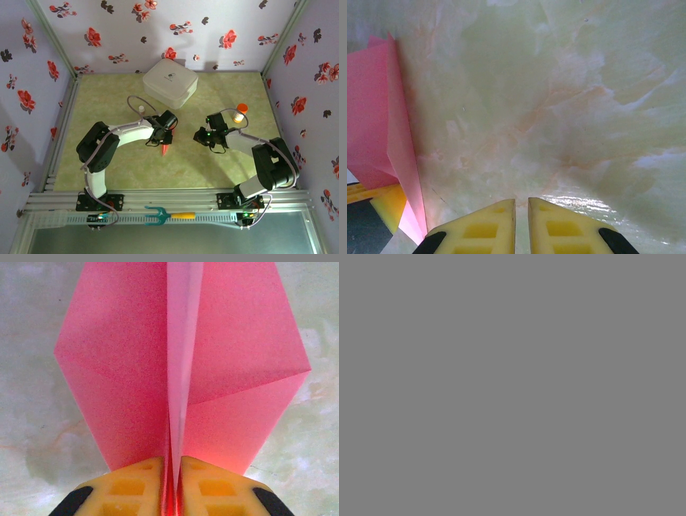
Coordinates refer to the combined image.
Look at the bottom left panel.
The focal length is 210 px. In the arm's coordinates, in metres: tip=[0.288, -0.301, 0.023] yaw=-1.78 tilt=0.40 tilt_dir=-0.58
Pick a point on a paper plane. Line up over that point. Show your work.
Paper plane: at (127, 368)
Where the gripper would land: (171, 453)
Gap right in the image ≈ -0.020 m
Gap up in the image ≈ 0.040 m
Image right, in the arm's axes = (cos(yaw), sin(yaw)) = (cos(-1.78), sin(-1.78)) = (-0.208, -0.978)
Image up, in the arm's axes = (-sin(yaw), cos(yaw)) = (0.978, -0.208)
Move = gap right × image right + gap up × image up = -0.020 × (-0.208, -0.978) + 0.040 × (0.978, -0.208) = (0.043, 0.011) m
Goal = tip + move = (0.288, -0.301) + (0.043, 0.011) = (0.331, -0.290) m
Length of the move = √(0.043² + 0.011²) = 0.044 m
Already lined up (within 0.02 m)? 0.044 ≥ 0.02, so no
